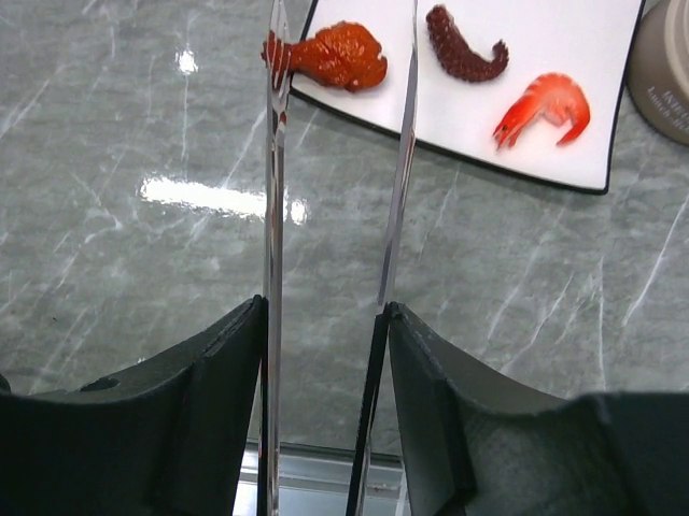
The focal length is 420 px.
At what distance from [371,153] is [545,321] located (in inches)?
6.40

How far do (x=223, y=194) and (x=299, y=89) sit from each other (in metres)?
0.080

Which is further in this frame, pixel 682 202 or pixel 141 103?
pixel 682 202

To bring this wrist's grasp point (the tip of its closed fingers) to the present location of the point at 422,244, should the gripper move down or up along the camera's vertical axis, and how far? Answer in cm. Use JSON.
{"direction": "up", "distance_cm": 2.8}

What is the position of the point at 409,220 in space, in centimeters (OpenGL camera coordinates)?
(4.4, 2.6, -27.8)

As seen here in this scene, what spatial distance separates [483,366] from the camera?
91 mm

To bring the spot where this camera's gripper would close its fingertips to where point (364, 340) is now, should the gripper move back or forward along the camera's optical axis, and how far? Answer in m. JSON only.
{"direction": "forward", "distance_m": 0.121}

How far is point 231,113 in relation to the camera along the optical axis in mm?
272

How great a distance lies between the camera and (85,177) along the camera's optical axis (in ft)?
0.856

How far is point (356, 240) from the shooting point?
274 mm

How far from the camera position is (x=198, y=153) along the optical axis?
0.268 metres

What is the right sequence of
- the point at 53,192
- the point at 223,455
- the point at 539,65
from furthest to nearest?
the point at 539,65
the point at 53,192
the point at 223,455

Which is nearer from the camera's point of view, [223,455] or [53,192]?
[223,455]

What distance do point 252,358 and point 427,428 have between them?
0.218ft

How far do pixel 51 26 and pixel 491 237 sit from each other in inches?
12.43

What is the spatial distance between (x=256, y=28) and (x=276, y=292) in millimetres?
176

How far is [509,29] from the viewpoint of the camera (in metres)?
0.284

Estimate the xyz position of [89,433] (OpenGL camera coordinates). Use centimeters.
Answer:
(-3.0, -2.0, -4.9)

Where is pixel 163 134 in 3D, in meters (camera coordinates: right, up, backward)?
(-0.115, 0.080, -0.267)

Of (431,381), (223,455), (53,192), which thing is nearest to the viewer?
(431,381)

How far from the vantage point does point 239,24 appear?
0.909 ft

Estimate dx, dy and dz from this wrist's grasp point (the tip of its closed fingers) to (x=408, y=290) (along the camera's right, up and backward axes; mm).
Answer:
(49, -2, -126)

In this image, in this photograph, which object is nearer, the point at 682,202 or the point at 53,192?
the point at 53,192

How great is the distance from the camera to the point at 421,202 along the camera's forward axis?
28.0 centimetres

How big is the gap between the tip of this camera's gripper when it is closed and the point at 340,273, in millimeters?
123

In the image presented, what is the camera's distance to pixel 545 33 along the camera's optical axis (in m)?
0.285

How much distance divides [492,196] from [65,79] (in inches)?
11.32
